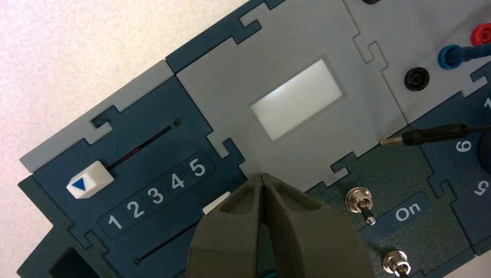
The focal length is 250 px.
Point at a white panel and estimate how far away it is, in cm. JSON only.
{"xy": [296, 100], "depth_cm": 14.4}
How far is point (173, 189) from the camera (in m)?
0.147
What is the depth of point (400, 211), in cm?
16.0
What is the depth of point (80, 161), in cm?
14.0
